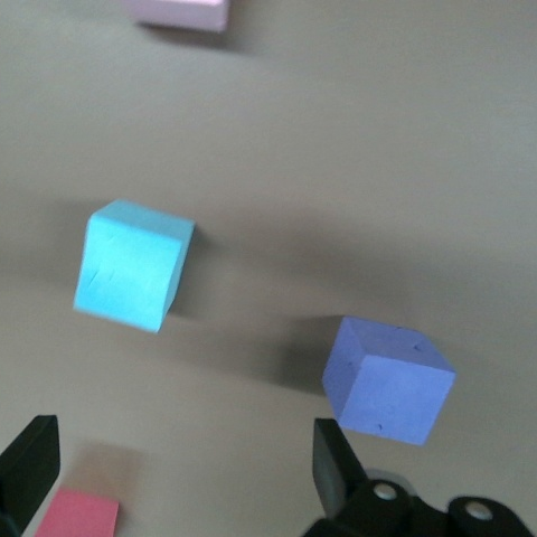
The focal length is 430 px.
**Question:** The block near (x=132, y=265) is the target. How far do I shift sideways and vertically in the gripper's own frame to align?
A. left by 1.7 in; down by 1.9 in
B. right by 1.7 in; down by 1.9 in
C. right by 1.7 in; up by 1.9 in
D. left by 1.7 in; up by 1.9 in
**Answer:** D

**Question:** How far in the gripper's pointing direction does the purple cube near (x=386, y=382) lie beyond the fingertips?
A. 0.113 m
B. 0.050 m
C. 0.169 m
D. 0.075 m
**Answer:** A

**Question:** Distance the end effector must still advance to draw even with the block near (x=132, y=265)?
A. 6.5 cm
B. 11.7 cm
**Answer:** B

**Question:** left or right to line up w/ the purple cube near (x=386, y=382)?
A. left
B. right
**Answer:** B

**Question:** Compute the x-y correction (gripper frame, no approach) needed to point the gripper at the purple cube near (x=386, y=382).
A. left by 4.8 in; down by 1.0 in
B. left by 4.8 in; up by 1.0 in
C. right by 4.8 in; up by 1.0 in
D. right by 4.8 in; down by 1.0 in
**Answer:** D

